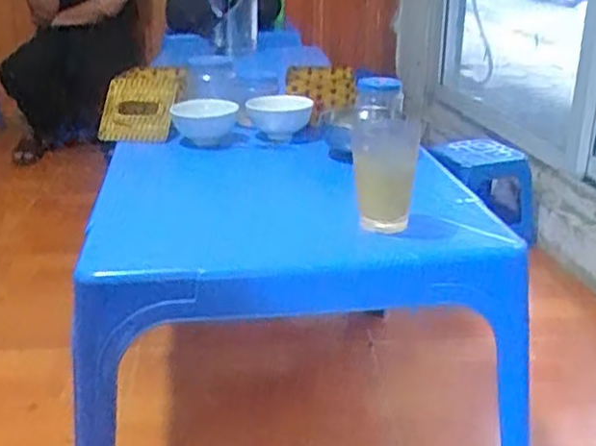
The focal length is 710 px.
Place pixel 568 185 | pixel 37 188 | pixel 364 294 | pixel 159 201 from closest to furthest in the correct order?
pixel 364 294 < pixel 159 201 < pixel 568 185 < pixel 37 188

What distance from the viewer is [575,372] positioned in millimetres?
1425

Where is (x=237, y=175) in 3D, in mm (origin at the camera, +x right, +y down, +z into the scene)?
(-101, -79, 1172)

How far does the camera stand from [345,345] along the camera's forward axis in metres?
1.533

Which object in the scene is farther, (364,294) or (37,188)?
(37,188)

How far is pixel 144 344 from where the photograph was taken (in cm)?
142.7

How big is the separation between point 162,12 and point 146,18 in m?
0.095

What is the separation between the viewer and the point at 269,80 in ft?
4.182

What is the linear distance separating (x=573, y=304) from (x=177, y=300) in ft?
3.890

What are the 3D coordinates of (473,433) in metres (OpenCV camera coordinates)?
(0.294, 0.355, 1.203)

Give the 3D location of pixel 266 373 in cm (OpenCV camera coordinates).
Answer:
(-6.9, 32.6, 152.6)

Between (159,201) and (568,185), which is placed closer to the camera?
(159,201)

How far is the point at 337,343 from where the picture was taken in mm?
1540

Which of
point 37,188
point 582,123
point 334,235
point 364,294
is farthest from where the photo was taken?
point 37,188

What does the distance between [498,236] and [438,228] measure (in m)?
0.067

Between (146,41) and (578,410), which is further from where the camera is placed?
(146,41)

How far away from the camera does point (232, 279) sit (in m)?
0.732

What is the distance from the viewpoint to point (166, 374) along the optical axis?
4.544ft

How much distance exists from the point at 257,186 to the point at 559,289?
0.939 meters

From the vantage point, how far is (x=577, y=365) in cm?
143.3

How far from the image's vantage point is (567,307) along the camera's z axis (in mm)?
1626

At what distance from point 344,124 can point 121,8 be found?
193.1 centimetres

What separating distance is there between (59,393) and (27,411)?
0.214ft
